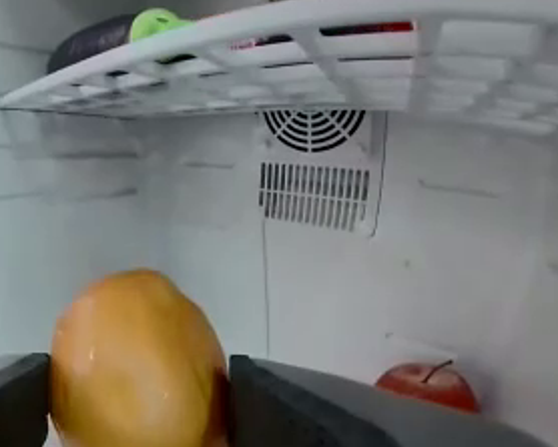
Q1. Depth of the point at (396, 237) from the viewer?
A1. ~0.235 meters

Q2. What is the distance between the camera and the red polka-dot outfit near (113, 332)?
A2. No red polka-dot outfit visible

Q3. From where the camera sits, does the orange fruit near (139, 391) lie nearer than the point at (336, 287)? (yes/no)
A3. Yes

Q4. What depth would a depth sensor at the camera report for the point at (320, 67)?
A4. ~0.109 meters

